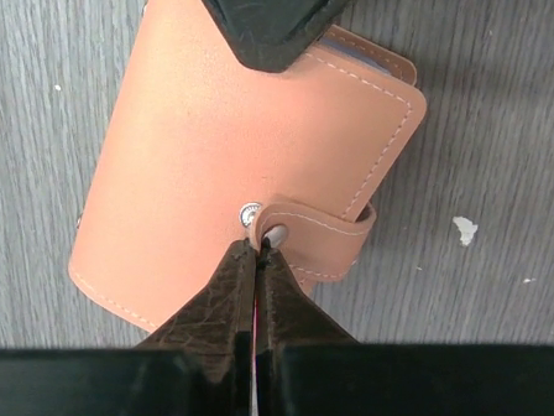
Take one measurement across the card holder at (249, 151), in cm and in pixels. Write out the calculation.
True size ≈ 7.7 cm
Edges: (109, 127), (370, 227)
Size in the image = √((370 - 109)² + (227 - 127)²) = 280 px
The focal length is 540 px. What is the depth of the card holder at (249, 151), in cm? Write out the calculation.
Depth = focal length · true size / size in the image = 540 · 7.7 / 280 = 14.8 cm
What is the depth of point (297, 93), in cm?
13.0
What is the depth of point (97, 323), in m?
0.206
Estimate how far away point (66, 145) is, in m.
0.178
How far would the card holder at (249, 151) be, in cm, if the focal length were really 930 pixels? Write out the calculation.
Depth = focal length · true size / size in the image = 930 · 7.7 / 280 = 25.6 cm
